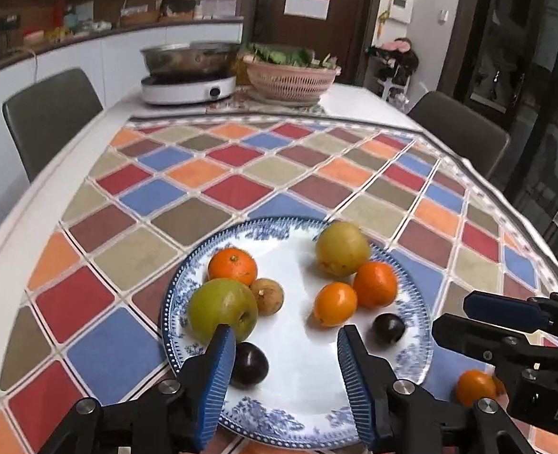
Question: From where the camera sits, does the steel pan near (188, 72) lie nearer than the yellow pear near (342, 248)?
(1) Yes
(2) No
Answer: 2

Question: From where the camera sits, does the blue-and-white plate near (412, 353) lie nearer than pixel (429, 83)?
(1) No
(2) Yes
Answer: 2

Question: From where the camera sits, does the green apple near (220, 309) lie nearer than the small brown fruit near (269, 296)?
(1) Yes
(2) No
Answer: 1

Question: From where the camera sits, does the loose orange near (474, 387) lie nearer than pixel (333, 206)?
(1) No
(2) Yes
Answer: 2

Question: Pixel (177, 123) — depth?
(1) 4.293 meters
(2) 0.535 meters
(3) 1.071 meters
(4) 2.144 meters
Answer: 2

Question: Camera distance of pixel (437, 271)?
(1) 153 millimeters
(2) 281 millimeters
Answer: 2

